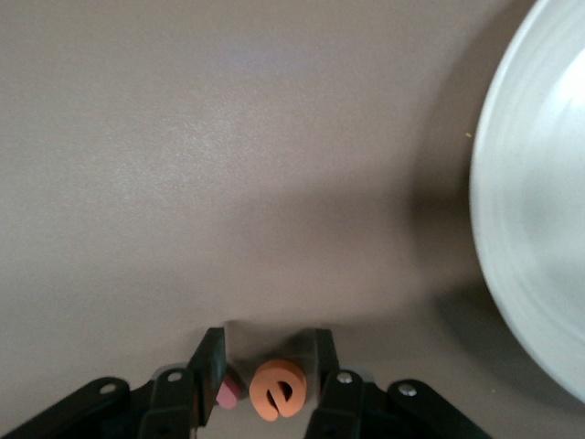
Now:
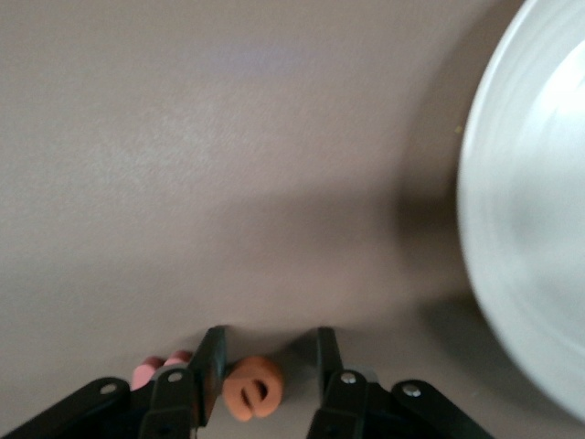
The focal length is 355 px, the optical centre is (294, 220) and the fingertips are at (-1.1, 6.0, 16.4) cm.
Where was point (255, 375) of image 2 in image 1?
[279, 377]
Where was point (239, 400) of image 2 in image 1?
[266, 400]
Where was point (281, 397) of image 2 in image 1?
[304, 396]
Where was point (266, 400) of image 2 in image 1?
[291, 400]
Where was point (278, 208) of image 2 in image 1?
[289, 204]
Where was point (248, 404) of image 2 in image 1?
[274, 404]
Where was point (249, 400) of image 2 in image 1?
[275, 400]
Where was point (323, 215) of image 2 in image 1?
[335, 211]
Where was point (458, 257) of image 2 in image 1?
[471, 252]
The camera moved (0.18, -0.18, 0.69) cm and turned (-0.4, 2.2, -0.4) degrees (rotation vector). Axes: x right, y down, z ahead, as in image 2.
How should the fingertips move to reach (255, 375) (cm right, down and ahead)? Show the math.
In image 1: (279, 377)
Lens distortion: small
Corrected for the turn = (279, 377) rotated by (0.4, -2.2, 0.4) degrees = (264, 374)
Disparity in x = 264 − 255 = 9 px, too small to triangulate
Depth by eye ≈ 14.9 cm
Right of the camera = (x − centre x) × depth ÷ focal length = (255 − 294) × 14.9 ÷ 355 = -1.6 cm
Down from the camera = (y − centre y) × depth ÷ focal length = (375 − 220) × 14.9 ÷ 355 = 6.5 cm
From the fingertips = (right, down, depth) − fingertips = (-1.6, 6.5, 14.9) − (-1.1, 6.0, 16.4) = (-0.5, 0.5, -1.5) cm
Between the fingers? yes
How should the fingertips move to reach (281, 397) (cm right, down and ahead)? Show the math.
In image 1: (304, 396)
Lens distortion: small
Corrected for the turn = (304, 396) rotated by (0.4, -2.2, 0.4) degrees = (289, 393)
Disparity in x = 289 − 281 = 8 px, too small to triangulate
Depth by eye ≈ 15.0 cm
Right of the camera = (x − centre x) × depth ÷ focal length = (281 − 294) × 15.0 ÷ 355 = -0.5 cm
Down from the camera = (y − centre y) × depth ÷ focal length = (397 − 220) × 15.0 ÷ 355 = 7.5 cm
From the fingertips = (right, down, depth) − fingertips = (-0.5, 7.5, 15.0) − (-1.1, 6.0, 16.4) = (0.6, 1.5, -1.4) cm
Between the fingers? maybe
